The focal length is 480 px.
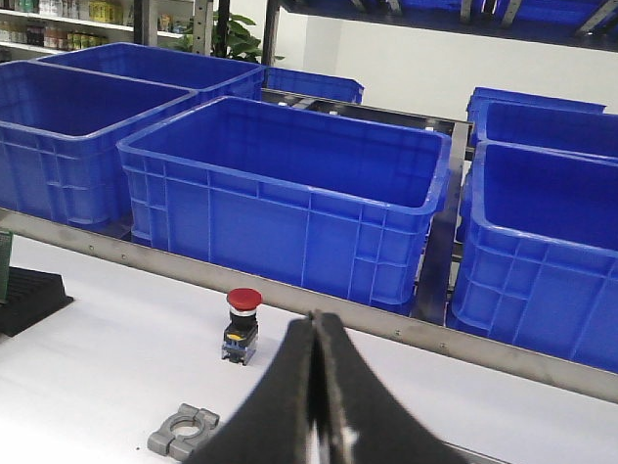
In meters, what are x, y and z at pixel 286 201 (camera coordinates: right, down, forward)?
(-0.029, -0.038, 0.599)

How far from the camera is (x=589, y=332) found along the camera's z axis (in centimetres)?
54.8

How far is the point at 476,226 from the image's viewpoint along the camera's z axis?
0.543 metres

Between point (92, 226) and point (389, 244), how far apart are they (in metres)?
0.453

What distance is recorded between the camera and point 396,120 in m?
1.475

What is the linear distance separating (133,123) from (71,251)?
21.6 centimetres

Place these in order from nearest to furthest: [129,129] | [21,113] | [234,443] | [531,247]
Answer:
[234,443]
[531,247]
[129,129]
[21,113]

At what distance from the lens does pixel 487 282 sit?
562mm

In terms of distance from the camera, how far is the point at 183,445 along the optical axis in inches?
16.24

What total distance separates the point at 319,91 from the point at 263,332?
70.76 inches

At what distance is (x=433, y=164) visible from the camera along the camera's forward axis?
0.829 metres

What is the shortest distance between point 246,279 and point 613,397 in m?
0.462

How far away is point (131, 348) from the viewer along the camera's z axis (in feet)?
1.782

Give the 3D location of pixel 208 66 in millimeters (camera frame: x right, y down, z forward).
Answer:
(-257, -425, 1229)

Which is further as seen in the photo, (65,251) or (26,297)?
(65,251)

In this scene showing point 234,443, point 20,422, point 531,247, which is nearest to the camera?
point 234,443

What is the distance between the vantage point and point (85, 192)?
702 millimetres

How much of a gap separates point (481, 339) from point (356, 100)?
1753 mm

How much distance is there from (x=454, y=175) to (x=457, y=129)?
393 mm

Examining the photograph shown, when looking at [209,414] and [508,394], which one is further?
[508,394]

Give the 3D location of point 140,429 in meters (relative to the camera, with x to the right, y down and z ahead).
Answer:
(-0.151, 0.176, 0.439)

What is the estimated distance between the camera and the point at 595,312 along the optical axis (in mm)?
535

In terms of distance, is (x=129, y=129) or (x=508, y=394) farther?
(x=129, y=129)
